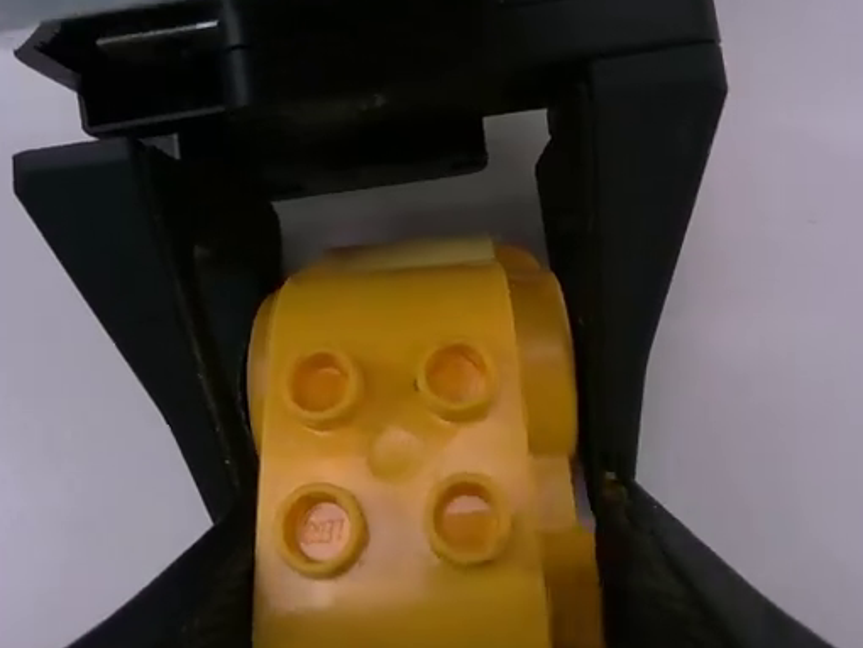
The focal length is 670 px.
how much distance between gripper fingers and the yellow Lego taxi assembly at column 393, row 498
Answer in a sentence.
The gap between the jaw tips and the yellow Lego taxi assembly at column 393, row 498 is about 1.8 cm.
